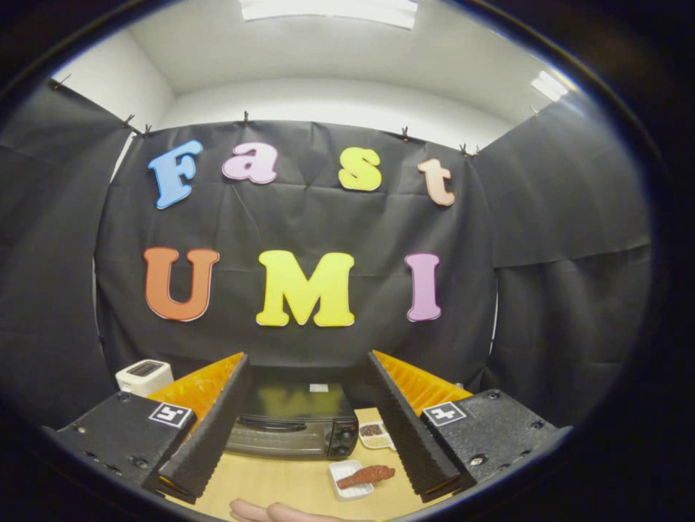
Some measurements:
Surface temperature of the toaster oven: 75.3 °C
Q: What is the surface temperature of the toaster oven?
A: 75.3 °C
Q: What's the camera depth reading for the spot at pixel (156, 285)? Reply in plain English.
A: Somewhere near 25.6 inches.
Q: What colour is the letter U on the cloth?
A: The letter U is red-orange.
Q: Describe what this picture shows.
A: A fisheye view shows two gripper jaws facing a table with a dark toaster oven, a white appliance and small white dishes, in front of black cloth with colourful letters spelling "Fast UMI".
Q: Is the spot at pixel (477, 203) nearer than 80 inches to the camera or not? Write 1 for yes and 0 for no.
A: 1
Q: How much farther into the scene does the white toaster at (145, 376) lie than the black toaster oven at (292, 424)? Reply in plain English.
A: The white toaster at (145, 376) is farther by 2.2 inches.
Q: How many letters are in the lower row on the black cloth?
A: Three letters.
